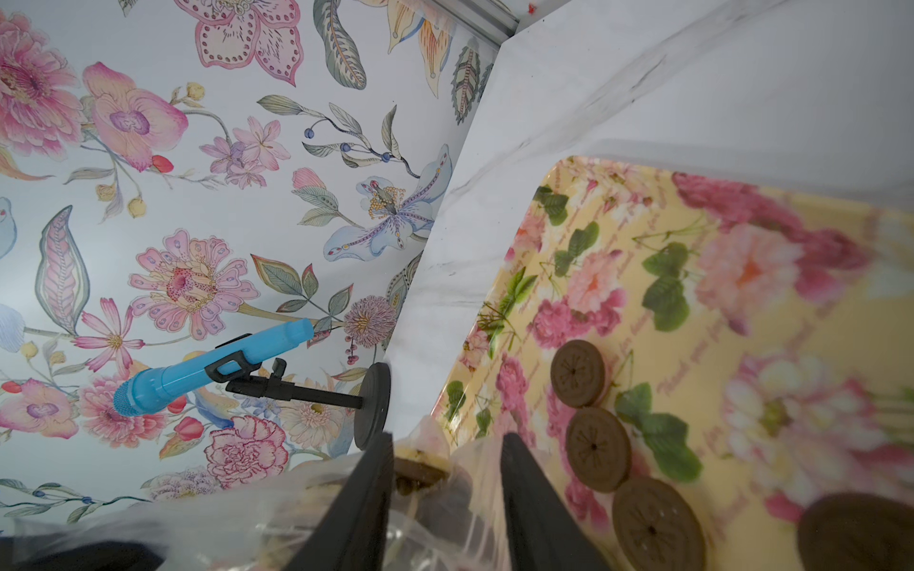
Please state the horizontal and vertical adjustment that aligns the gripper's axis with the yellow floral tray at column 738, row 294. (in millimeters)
right by 101 mm and up by 32 mm
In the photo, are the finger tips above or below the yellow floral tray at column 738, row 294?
below
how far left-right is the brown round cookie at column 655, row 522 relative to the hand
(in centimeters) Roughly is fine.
right by 7 cm
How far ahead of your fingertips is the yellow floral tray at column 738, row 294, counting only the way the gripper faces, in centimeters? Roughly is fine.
4 cm
